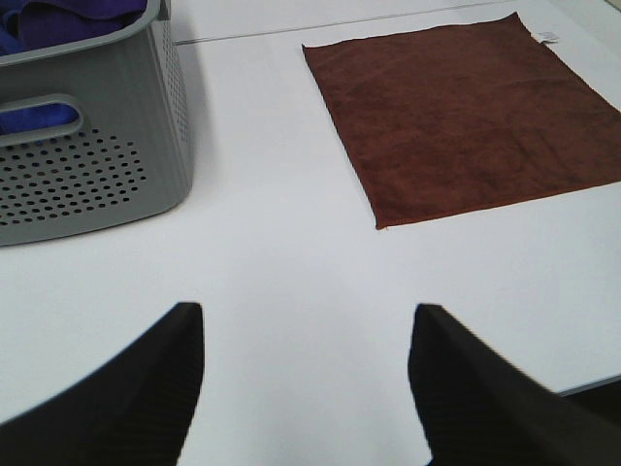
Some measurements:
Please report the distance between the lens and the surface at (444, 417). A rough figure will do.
About 10 cm.
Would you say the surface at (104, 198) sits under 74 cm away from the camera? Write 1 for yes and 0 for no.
1
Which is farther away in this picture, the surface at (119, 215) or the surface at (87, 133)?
The surface at (119, 215) lies farther out.
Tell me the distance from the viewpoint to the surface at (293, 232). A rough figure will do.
About 46 cm from the camera.
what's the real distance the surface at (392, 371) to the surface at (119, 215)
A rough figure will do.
I get 28 cm.
